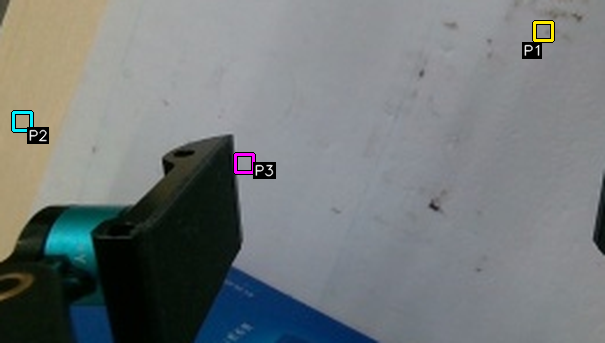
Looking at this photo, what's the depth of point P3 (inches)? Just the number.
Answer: 12.5
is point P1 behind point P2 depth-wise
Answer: nope
